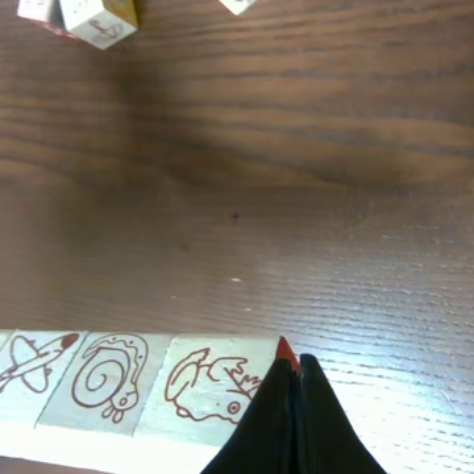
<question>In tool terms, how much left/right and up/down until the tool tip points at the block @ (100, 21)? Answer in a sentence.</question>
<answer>To aim the arm at the block @ (100, 21), jog it 10.8 centimeters left and 8.2 centimeters up.</answer>
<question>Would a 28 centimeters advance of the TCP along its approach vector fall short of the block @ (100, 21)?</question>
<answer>no</answer>
